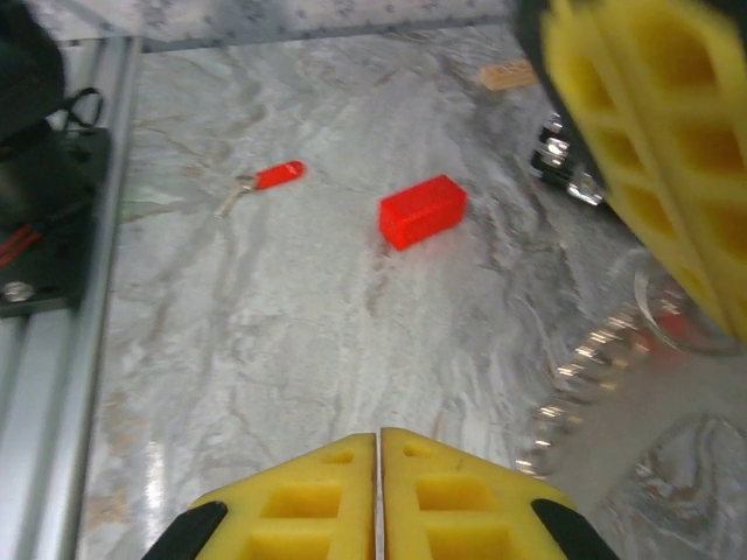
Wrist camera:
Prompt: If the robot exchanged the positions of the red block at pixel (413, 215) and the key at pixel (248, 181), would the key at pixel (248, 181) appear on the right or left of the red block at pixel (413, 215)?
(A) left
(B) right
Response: B

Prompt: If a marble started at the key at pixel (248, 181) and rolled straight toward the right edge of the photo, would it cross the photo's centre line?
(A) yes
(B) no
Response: A

